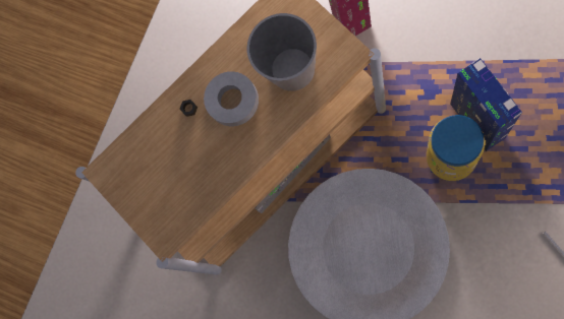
Please report the distance between the lens and point 298,107.
About 98.2 centimetres
Of the box at 485,103 and point 294,269, which has the smaller depth?
The box at 485,103
Let me know the depth of the jar at 454,147.
About 109.7 centimetres
Please tell me the depth of point 242,235 as seen from the camera.
About 124.7 centimetres
Less than 200 centimetres from the camera: is that where point 190,125 is? Write 1 for yes and 0 for no.
1
